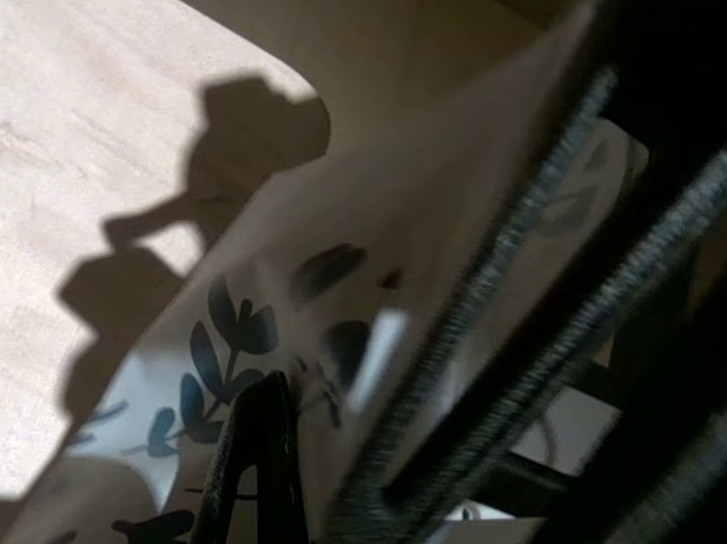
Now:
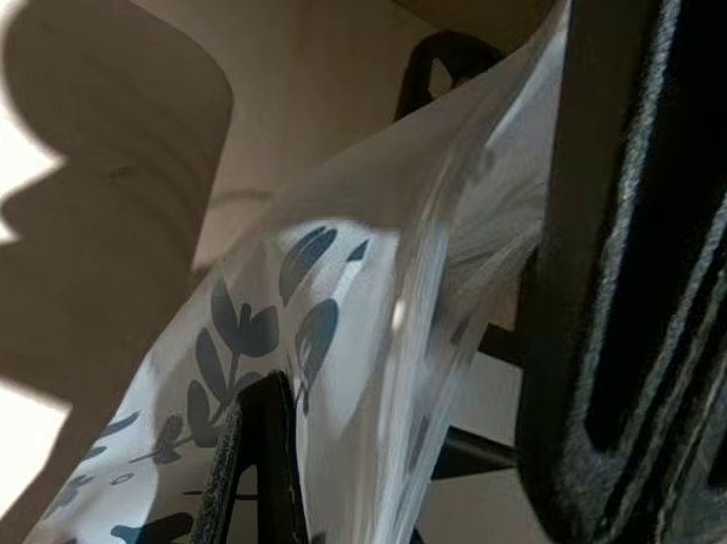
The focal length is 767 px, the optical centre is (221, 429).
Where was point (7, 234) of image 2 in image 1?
[105, 249]
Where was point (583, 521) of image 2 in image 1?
moved
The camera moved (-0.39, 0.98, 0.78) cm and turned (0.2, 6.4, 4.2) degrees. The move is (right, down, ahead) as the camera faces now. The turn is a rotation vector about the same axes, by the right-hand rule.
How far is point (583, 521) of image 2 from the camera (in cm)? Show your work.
In image 1: it moved, so can't triangulate
Depth ≈ 7.2 cm
